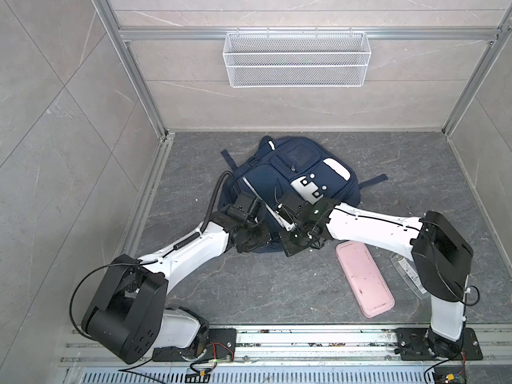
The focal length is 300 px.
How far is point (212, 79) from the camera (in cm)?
108.1
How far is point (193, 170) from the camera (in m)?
1.11
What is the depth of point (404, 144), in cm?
119.5
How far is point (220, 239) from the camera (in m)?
0.59
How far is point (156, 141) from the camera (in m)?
1.26
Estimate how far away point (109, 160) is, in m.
0.92
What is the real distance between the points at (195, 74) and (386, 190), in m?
0.79
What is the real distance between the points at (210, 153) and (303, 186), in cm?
40.8
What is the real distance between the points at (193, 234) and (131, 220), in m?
0.60
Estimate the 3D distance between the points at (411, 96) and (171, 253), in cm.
101.1
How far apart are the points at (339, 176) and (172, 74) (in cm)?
68.9
